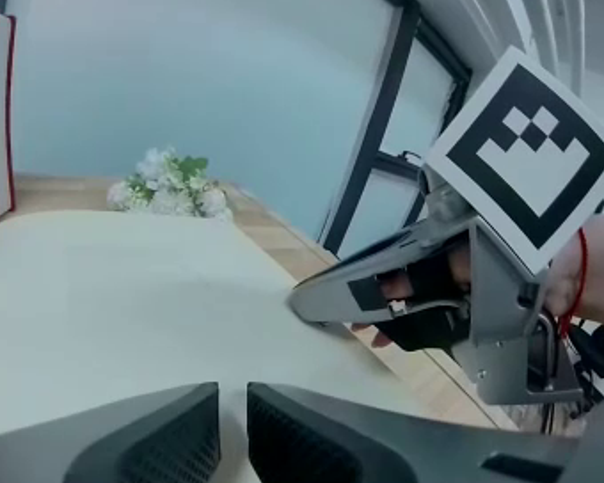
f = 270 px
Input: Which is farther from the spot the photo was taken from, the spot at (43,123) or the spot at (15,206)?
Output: The spot at (43,123).
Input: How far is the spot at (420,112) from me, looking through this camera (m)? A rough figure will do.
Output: Roughly 1.69 m.
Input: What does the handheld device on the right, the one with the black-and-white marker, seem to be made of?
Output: It seems to be made mostly of grey plastic or metal.
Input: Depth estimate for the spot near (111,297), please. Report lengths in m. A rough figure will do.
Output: Roughly 0.13 m.
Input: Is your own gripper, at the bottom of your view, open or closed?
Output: Nearly closed
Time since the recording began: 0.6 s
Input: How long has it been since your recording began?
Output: It has been 0.6 seconds since the recording began.
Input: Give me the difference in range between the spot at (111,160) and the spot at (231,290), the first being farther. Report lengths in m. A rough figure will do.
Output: Roughly 0.58 m.
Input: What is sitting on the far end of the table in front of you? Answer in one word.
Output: Flowers
